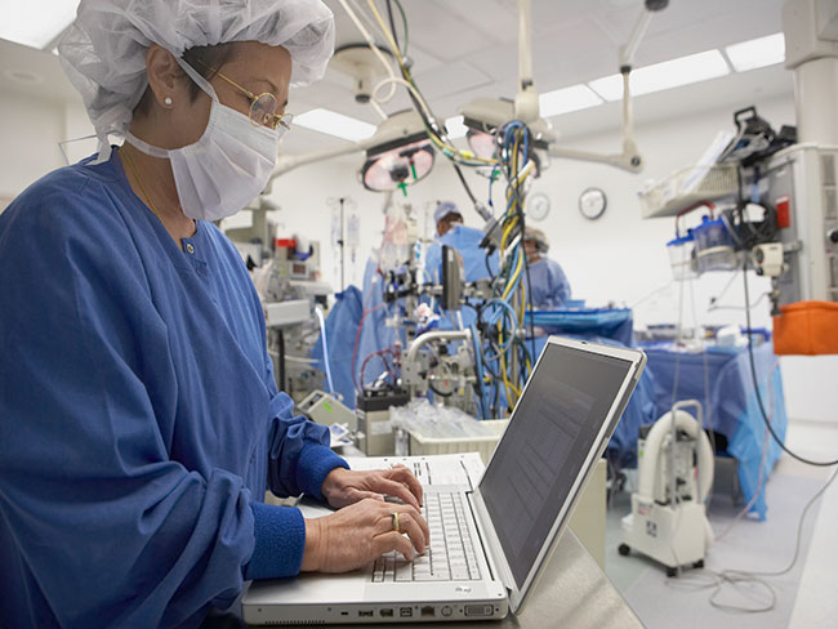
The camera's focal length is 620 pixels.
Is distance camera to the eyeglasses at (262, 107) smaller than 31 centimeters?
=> No
